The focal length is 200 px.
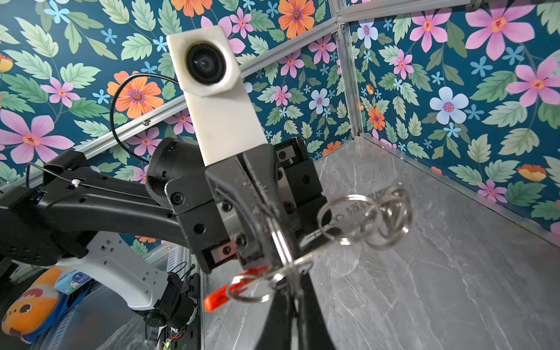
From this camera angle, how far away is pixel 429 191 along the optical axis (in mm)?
527

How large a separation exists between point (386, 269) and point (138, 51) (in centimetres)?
76.9

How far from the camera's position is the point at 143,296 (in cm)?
38.0

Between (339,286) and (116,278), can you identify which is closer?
(116,278)

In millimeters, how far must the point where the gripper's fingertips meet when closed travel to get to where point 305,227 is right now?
54

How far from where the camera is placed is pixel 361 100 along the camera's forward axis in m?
0.757

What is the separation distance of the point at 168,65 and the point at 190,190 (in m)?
0.560

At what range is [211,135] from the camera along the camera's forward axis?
0.436 feet

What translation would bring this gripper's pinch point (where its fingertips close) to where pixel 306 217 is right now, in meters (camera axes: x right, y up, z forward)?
(0.011, 0.017, 0.053)

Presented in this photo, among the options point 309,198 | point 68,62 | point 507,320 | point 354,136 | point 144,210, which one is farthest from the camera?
point 354,136

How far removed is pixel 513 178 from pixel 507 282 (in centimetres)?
19.8

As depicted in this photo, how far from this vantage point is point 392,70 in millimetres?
560

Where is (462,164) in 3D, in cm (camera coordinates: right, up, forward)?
(42.8, 1.0, 50.1)

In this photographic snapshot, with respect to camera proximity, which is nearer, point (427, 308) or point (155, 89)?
point (427, 308)

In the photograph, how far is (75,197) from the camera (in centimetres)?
21.8

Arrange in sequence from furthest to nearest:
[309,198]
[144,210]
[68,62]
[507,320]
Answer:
[68,62], [507,320], [144,210], [309,198]

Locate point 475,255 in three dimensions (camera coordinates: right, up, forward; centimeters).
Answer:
(36.3, -16.3, 39.3)

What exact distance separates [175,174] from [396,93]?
615mm

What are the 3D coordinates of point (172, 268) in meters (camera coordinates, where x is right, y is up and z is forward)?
(-0.396, -0.305, 0.641)

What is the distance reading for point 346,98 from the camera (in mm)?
780

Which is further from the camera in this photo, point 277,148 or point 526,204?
point 526,204

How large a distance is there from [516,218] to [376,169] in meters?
0.319

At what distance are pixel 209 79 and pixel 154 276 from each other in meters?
0.451

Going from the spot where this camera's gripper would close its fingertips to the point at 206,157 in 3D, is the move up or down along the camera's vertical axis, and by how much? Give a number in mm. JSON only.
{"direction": "up", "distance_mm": 58}

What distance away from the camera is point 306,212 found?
0.148 meters

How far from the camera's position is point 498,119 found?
0.388m

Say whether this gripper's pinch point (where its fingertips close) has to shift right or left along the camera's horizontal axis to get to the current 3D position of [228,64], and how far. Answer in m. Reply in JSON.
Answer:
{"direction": "left", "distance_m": 0.039}
